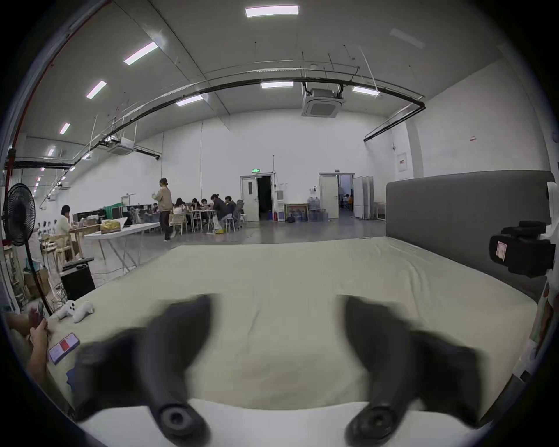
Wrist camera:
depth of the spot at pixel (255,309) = 0.50 m
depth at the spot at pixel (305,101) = 3.30 m
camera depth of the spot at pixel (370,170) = 7.15 m
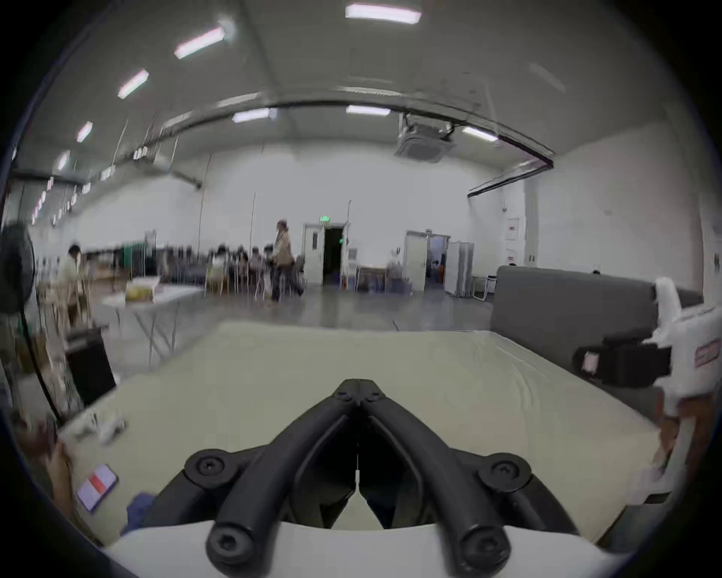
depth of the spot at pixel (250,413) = 0.44 m
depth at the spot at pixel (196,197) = 5.41 m
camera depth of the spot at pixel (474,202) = 6.67 m
